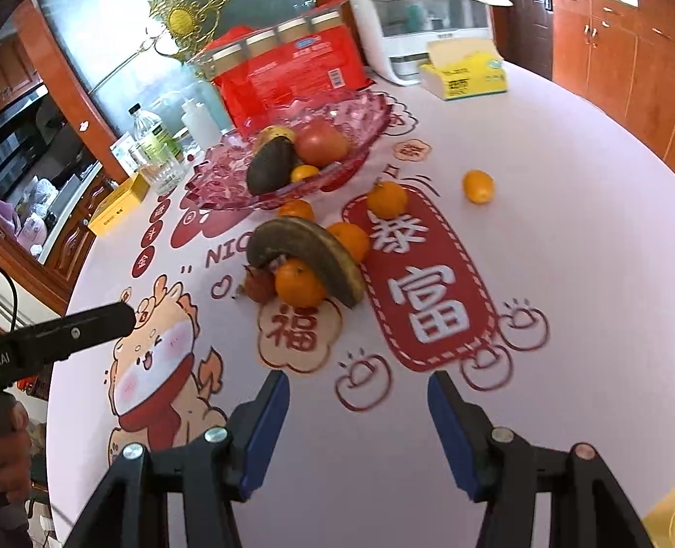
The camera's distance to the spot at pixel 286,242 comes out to 24cm.
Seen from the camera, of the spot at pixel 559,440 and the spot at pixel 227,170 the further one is the spot at pixel 227,170.
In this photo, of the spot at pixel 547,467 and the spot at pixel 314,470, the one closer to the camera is the spot at pixel 547,467.
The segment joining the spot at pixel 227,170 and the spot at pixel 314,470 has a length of 39cm.
